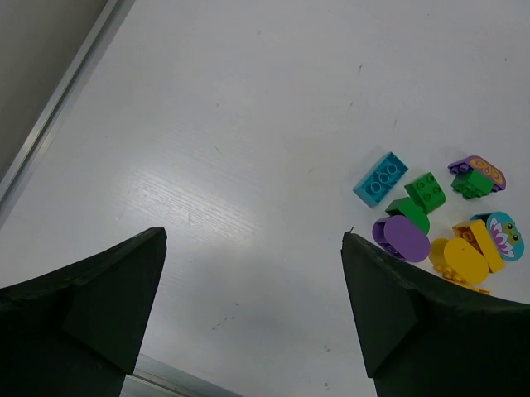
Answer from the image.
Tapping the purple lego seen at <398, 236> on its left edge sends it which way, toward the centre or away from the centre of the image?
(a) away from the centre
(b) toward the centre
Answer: a
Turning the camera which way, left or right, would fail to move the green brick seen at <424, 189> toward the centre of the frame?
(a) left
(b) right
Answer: a
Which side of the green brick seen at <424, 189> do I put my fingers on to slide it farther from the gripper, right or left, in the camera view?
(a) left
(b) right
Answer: a
